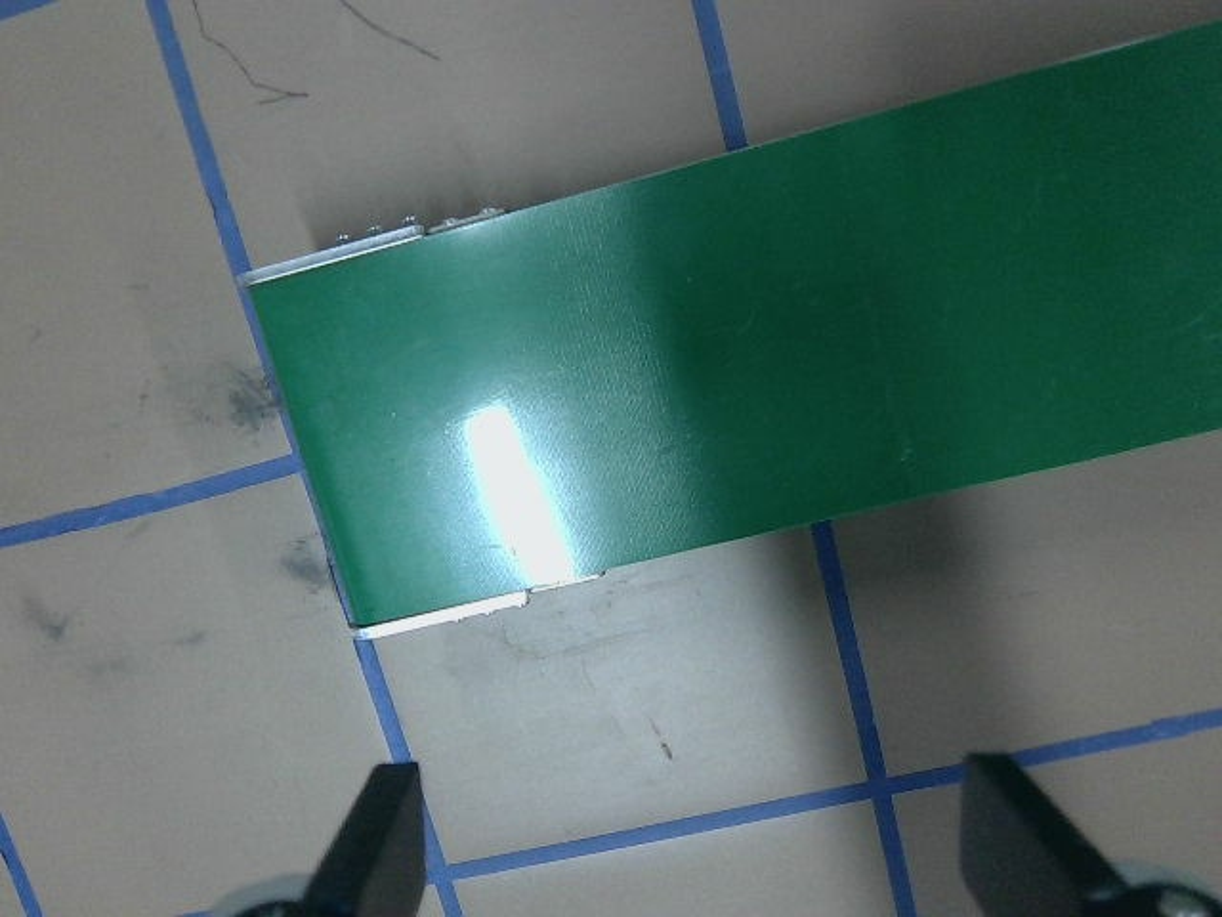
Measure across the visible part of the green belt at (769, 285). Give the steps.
Actual size: about 14.9 cm
Endpoints: (735, 154), (830, 516)
Size in the image = sqrt((830 - 735)^2 + (516 - 154)^2) = 374 px
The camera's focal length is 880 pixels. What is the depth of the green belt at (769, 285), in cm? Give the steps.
Distance = focal length * actual size / size in the image = 880 * 14.9 / 374 = 35.1 cm
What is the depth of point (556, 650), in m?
0.454
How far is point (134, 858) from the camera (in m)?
0.493
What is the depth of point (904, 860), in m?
0.464
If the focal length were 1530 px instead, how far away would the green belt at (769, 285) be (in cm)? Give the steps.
Distance = focal length * actual size / size in the image = 1530 * 14.9 / 374 = 61.0 cm
